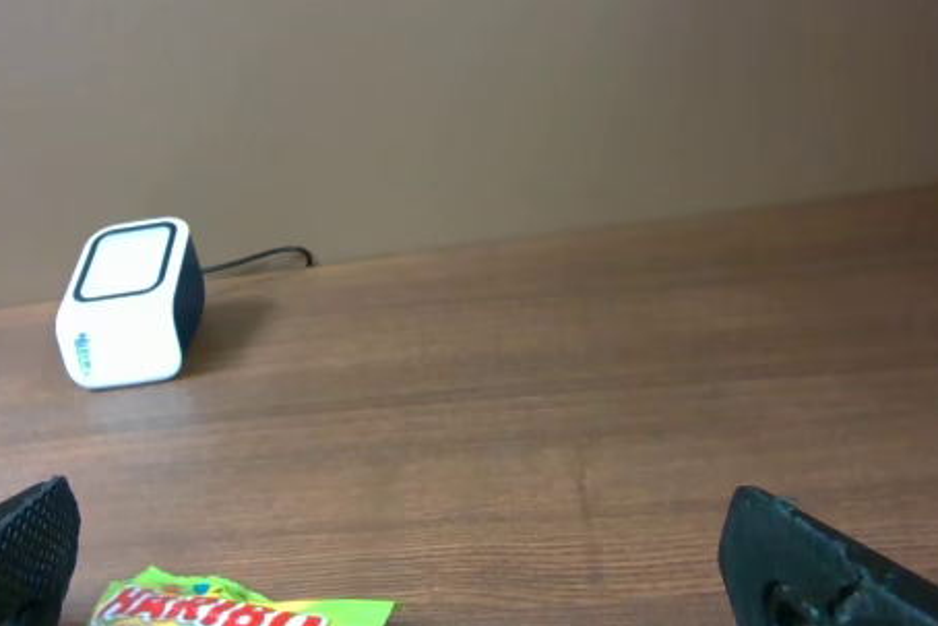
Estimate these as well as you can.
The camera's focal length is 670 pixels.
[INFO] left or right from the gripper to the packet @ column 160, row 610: Left.
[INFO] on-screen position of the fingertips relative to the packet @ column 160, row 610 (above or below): Above.
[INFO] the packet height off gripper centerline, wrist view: 0.17 meters down.
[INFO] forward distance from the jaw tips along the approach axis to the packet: 0.12 meters.
